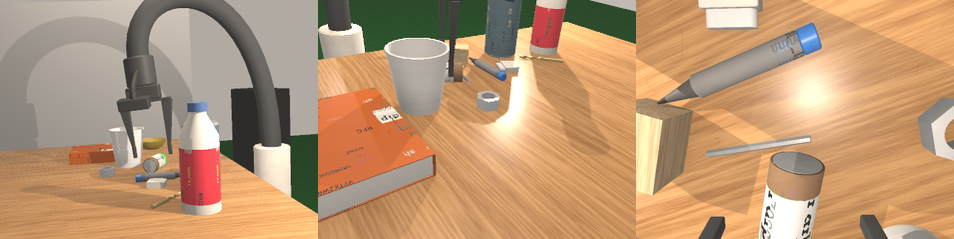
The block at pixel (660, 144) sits 12 cm from the camera.
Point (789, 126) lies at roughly 15 cm from the camera.
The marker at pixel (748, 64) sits 13 cm from the camera.
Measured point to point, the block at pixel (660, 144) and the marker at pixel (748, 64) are 7 cm apart.
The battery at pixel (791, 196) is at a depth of 12 cm.
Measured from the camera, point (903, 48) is 13 cm away.
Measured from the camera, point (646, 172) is 13 cm away.
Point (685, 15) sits 14 cm from the camera.
